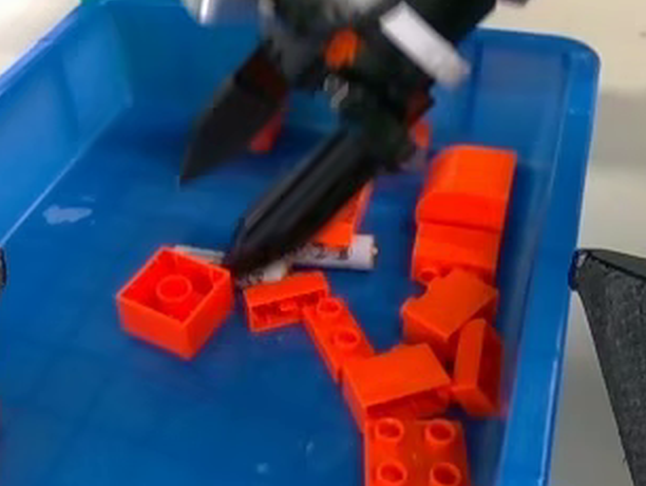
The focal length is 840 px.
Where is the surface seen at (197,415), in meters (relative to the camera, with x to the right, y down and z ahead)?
(-0.041, 0.057, 0.273)

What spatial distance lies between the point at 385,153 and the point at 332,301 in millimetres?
54

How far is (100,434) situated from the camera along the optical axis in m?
0.267

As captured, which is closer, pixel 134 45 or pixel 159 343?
pixel 159 343

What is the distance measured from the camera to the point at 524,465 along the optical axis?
200mm

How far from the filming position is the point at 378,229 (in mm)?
338

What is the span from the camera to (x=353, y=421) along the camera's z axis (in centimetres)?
27.1

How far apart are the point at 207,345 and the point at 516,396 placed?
11.9 centimetres

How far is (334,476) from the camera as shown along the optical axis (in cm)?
25.7

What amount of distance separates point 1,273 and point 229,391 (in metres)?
0.189

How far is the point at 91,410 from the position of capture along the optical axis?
27.3 centimetres

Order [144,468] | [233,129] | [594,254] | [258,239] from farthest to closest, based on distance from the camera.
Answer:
[233,129] > [258,239] > [144,468] > [594,254]

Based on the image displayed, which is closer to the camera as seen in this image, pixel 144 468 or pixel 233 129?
pixel 144 468

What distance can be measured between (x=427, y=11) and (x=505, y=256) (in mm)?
99

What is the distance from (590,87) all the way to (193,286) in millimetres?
166

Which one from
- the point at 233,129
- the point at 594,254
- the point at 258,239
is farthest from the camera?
the point at 233,129

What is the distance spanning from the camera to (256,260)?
0.299m

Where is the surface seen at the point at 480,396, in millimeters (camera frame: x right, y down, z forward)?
(47, 47, 266)

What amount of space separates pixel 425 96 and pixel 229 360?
11.2 centimetres

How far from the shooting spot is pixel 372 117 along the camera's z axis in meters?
0.281

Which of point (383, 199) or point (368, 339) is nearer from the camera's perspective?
point (368, 339)

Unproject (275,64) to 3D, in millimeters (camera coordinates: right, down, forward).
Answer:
(-19, -69, 323)

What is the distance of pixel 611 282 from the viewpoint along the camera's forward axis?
0.100 meters
